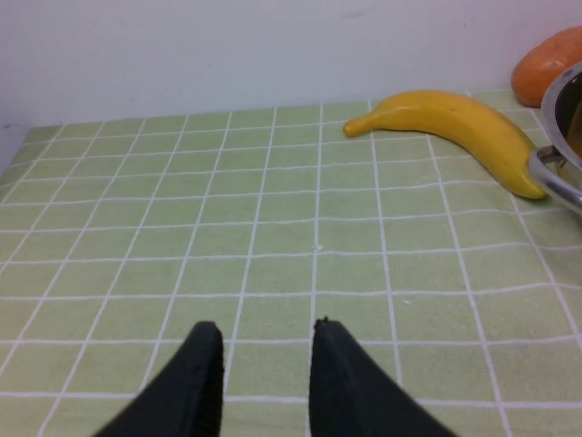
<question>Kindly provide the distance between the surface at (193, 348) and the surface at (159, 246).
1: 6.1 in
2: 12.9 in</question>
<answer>2</answer>
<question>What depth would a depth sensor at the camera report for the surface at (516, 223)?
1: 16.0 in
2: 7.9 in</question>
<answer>1</answer>
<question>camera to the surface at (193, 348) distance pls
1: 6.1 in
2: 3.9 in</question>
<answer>2</answer>
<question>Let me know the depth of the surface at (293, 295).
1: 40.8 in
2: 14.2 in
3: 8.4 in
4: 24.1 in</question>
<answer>2</answer>
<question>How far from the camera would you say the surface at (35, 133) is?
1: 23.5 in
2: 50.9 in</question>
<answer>1</answer>
